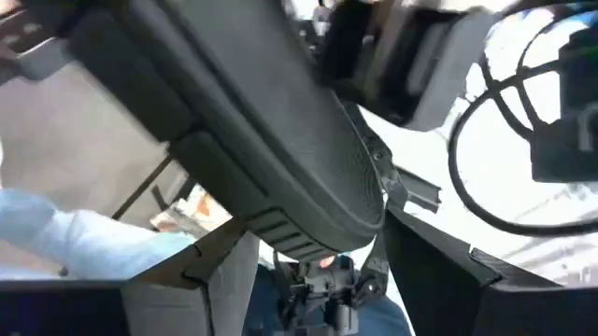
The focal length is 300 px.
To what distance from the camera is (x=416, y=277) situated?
0.08 m

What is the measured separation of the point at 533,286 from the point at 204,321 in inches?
2.51

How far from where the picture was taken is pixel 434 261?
0.07 meters

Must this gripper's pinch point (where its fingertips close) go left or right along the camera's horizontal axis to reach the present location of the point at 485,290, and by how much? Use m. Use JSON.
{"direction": "right", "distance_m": 0.025}

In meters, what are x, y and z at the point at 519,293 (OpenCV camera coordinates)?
(0.037, 0.021, 0.050)

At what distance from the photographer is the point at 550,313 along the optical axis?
4.4cm

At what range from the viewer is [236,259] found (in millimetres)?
77

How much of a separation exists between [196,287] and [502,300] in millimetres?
55

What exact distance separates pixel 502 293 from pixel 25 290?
0.07m

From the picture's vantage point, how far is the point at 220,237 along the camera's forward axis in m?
0.08

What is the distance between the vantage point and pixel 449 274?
0.07 m

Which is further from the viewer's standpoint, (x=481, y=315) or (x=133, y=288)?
(x=481, y=315)

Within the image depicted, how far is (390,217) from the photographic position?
0.10 meters

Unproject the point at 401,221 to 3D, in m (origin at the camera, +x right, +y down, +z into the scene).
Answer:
(0.030, 0.015, 0.092)

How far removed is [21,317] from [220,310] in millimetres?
38

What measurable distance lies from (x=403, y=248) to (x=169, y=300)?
67 mm

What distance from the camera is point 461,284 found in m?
0.06

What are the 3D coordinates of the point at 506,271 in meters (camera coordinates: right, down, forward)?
(0.044, 0.021, 0.064)

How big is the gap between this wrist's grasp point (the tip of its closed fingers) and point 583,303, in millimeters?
75

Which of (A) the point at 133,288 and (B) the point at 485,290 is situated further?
(B) the point at 485,290

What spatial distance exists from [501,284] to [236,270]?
0.191 feet

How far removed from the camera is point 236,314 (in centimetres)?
7.9

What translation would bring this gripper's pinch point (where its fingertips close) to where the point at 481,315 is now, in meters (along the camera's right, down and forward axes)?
(0.025, 0.009, -0.051)
